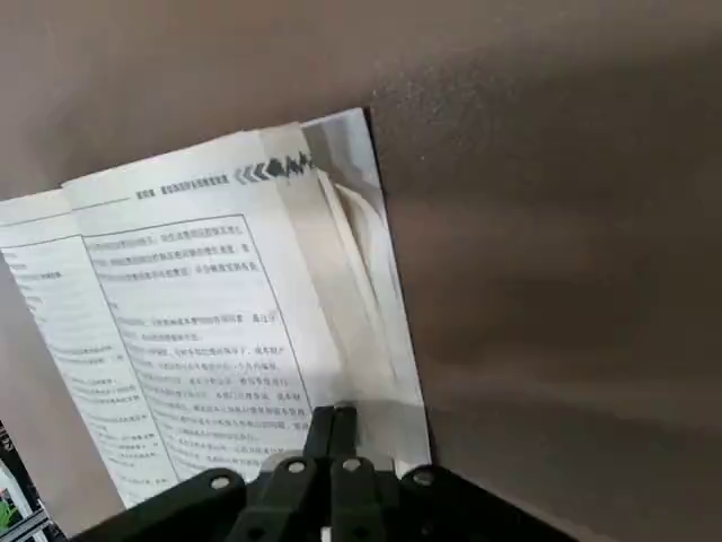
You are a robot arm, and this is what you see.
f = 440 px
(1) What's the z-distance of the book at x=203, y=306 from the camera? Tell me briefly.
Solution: From the lens, the book at x=203, y=306 is about 7 in away.
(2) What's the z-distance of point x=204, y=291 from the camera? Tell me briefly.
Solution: From the lens, point x=204, y=291 is about 6 in away.
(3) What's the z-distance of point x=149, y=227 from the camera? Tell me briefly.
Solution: From the lens, point x=149, y=227 is about 7 in away.
